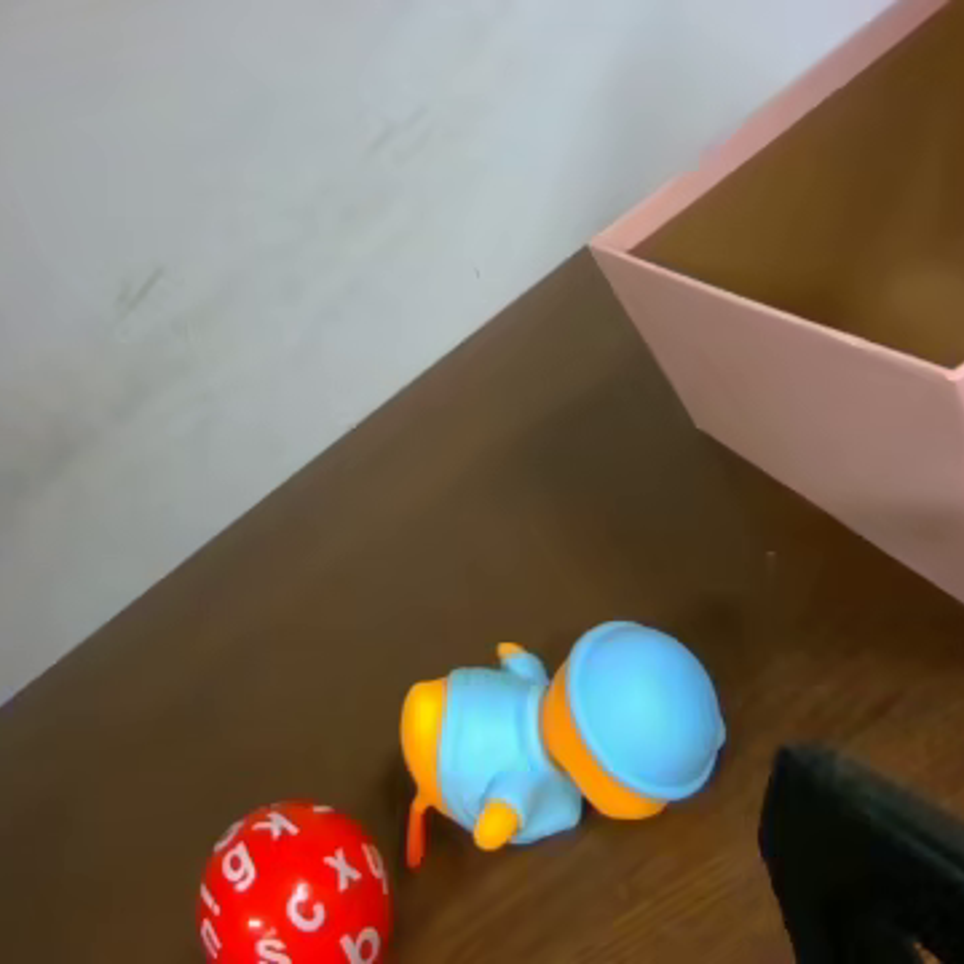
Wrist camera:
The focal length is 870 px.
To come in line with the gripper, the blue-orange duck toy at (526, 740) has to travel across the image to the left.
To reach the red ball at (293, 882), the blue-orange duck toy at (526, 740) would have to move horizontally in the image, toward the left.
